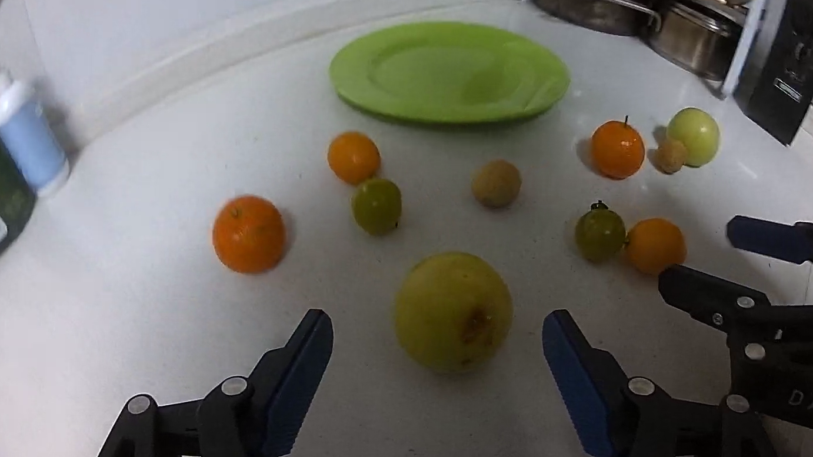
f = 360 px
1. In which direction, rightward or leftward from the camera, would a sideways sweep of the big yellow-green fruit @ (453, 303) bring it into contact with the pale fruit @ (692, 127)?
rightward
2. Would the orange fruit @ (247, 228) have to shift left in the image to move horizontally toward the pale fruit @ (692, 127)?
no
